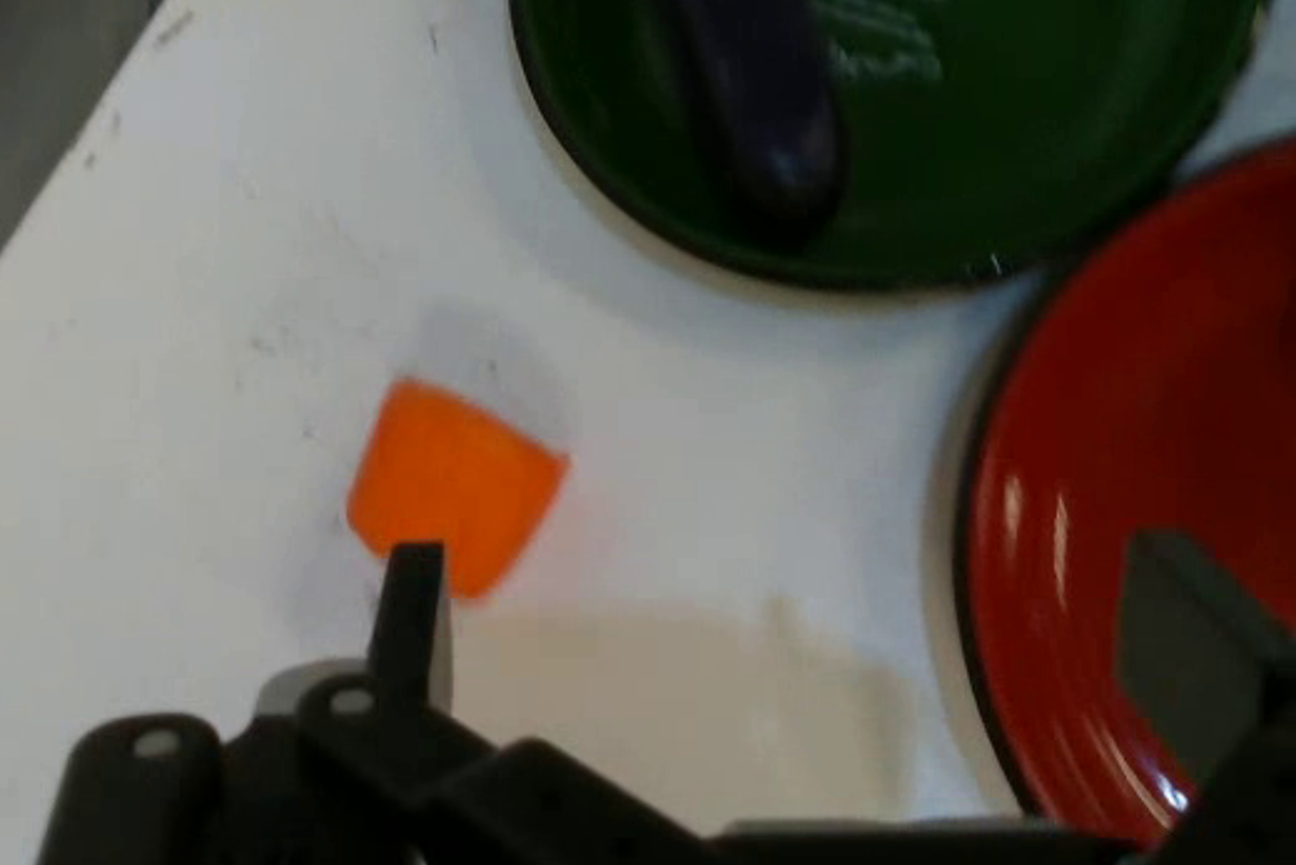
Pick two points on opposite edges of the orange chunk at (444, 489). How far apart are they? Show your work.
True size ≈ 5.3 cm
Edge pixels: (367, 449), (531, 534)
Apparent size = √((531 - 367)² + (534 - 449)²) = 185 px
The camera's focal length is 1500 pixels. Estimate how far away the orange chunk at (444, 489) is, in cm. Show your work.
Distance from the camera = focal length × true size / apparent size = 1500 × 5.3 / 185 = 43.0 cm
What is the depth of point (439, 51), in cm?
51.6
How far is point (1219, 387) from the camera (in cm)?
41.8
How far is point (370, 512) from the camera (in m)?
0.422
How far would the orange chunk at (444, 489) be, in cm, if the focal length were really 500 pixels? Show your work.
Distance from the camera = focal length × true size / apparent size = 500 × 5.3 / 185 = 14.3 cm
